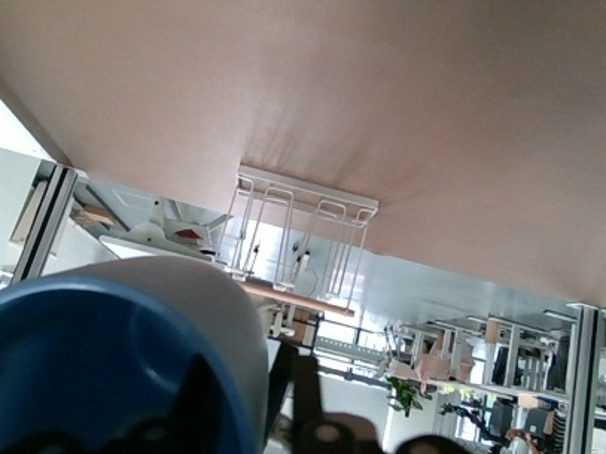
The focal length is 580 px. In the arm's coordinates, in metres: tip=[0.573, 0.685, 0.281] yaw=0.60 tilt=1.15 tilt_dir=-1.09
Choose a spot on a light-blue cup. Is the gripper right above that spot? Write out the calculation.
Light-blue cup: pixel (81, 353)
Spot straight below the gripper: (259, 383)
Error right in the picture ≈ -0.062 m
Error up in the picture ≈ -0.027 m, after correcting for the viewing angle (in raw pixels, the point is above the landing spot)
Picture right, in the arm's axes = (cos(yaw), sin(yaw)) = (cos(0.60), sin(0.60)) = (0.825, 0.565)
Picture up, in the arm's axes = (-sin(yaw), cos(yaw)) = (-0.565, 0.825)
Move = error right · picture right + error up · picture up = -0.062 · (0.825, 0.565) + (-0.027) · (-0.565, 0.825) = (-0.036, -0.057) m
Goal = tip + move = (0.573, 0.685) + (-0.036, -0.057) = (0.537, 0.628) m
Length of the move = √((-0.036)² + (-0.057)²) = 0.067 m
Lined up (within 0.02 m)? 0.067 ≥ 0.02, so no
